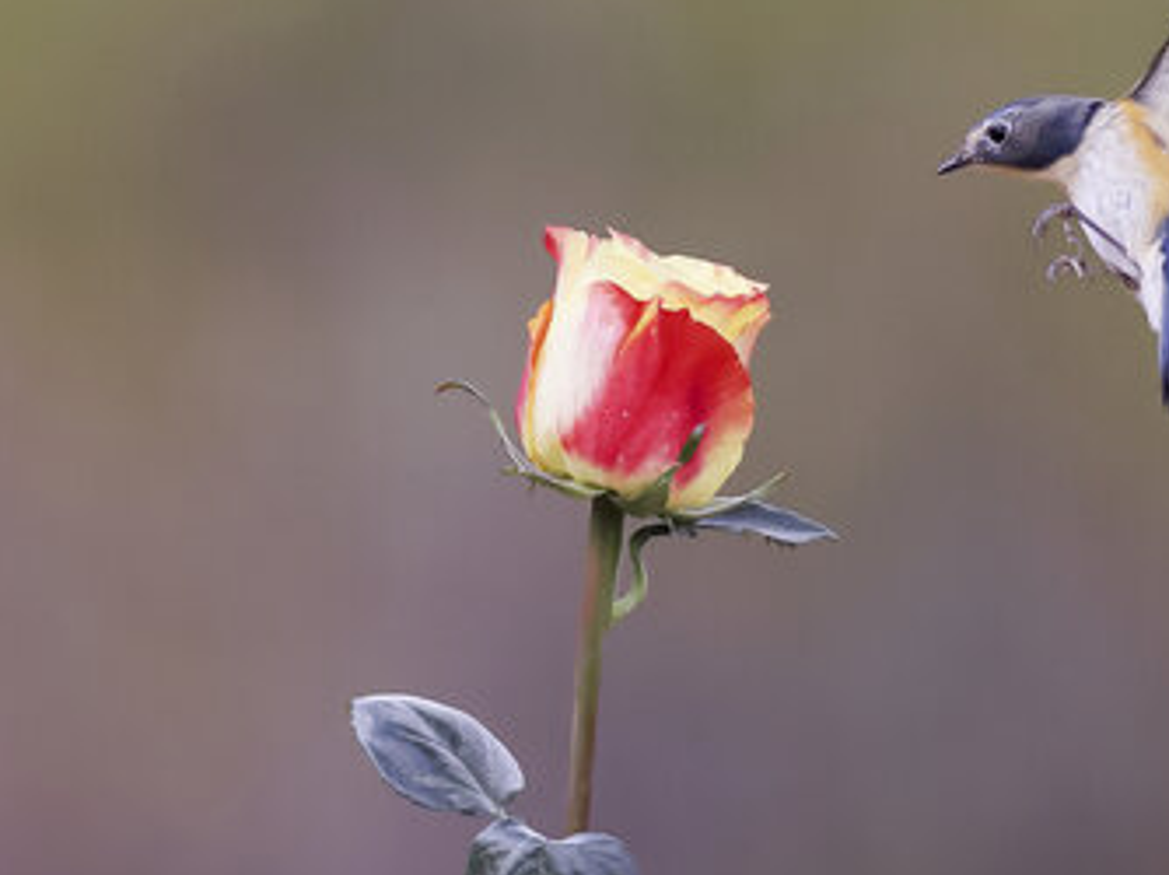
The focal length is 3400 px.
Give me the width of the green leaf near (x=435, y=754), please.
1.9 cm

Judging by the image, how wide do you think the rose stem is?
0.5 cm

Before I go further, how long is the green leaf near (x=435, y=754)?
a) 1.0 cm
b) 0.6 cm
c) 1.9 cm
d) 3.4 cm
d

How far does the camera sit from the green leaf near (x=435, y=754)?
a) 114.0 cm
b) 63.3 cm
b

Estimate the camera's range to the rose stem.
a) 60.9 cm
b) 96.4 cm
a

